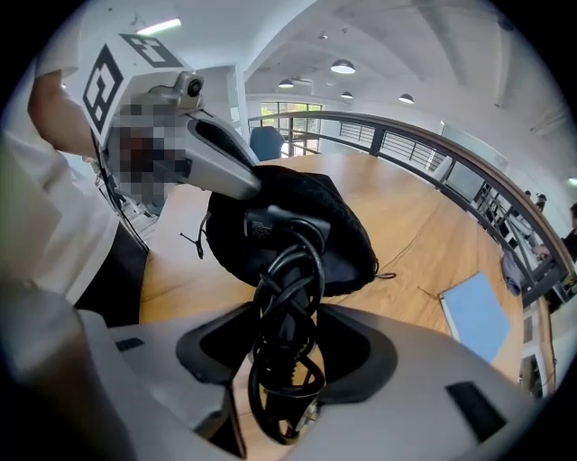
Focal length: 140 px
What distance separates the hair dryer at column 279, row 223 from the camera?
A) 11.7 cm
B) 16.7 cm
A
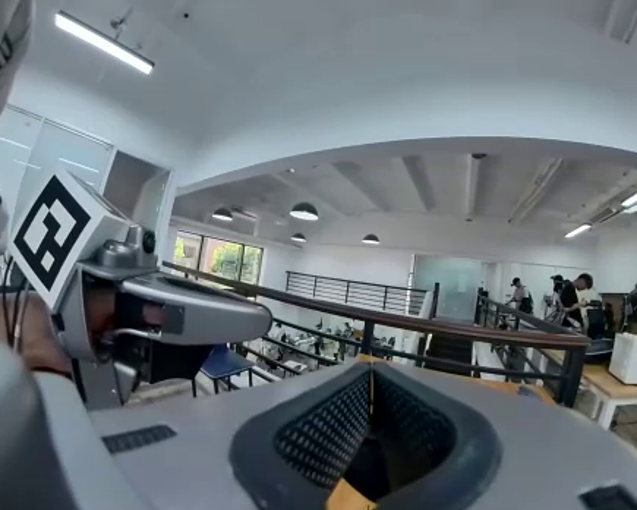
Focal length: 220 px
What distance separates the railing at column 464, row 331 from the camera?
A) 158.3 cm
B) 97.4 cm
B
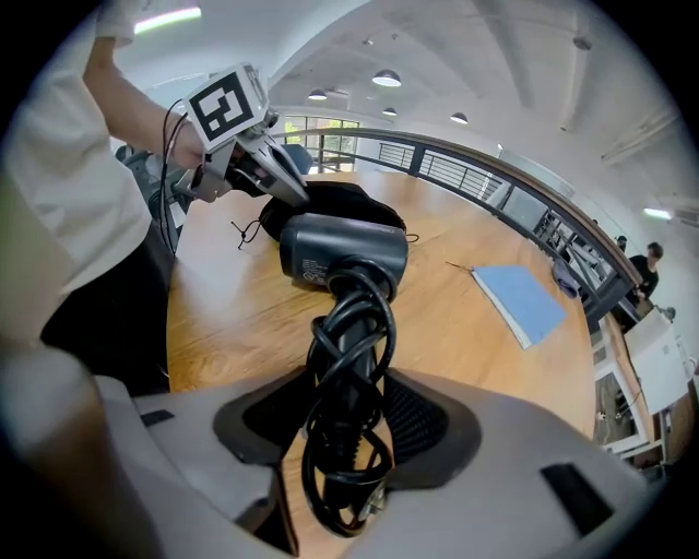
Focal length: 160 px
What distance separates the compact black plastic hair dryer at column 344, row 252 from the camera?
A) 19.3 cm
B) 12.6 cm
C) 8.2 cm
B
